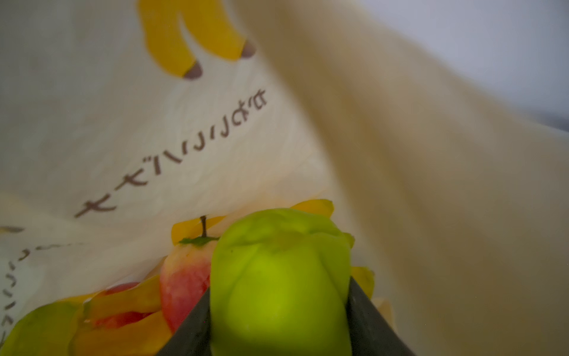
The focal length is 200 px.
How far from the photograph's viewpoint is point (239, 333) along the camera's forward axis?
0.208ft

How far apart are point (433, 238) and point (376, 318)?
194mm

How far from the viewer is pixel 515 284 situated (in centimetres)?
18.3

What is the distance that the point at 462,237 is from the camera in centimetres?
20.7

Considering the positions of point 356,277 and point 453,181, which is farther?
point 453,181

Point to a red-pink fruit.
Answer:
(181, 278)

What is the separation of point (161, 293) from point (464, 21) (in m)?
0.421

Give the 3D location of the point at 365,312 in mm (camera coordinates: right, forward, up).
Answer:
(29, 69, -45)

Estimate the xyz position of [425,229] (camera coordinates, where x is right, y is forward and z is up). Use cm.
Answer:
(15.6, 21.5, -5.8)

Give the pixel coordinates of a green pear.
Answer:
(280,278)

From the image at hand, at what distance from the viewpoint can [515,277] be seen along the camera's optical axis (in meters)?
0.186

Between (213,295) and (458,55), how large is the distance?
385 mm

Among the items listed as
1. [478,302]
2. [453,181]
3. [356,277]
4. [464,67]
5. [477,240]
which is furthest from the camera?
[464,67]

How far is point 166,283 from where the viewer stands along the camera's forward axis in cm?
14.1

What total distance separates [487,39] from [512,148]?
130 millimetres

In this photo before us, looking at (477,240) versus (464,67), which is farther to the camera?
(464,67)

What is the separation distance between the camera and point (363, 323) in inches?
2.64

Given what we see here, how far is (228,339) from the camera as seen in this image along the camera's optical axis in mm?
65

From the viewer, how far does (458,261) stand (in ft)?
0.647
